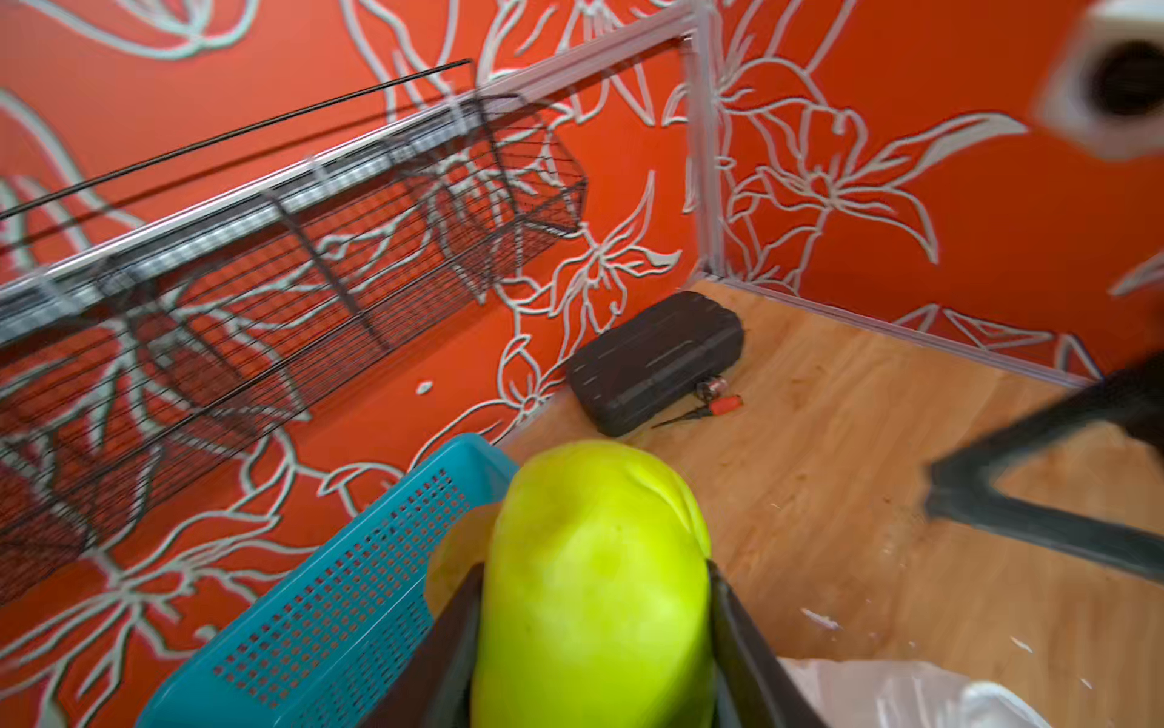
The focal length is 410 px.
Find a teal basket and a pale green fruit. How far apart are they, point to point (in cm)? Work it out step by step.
Teal basket: pixel (305, 663), depth ~ 41.7 cm
Pale green fruit: pixel (596, 597), depth ~ 7.3 cm
Offset across the image ~ 39.1 cm
Depth offset = 41.7 - 7.3 = 34.4 cm
Straight-line distance = sqrt(offset across the image**2 + depth offset**2) = sqrt(39.1**2 + 34.4**2) = 52.1 cm
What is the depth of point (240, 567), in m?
0.461
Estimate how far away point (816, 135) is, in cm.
58.2
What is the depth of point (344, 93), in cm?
38.1
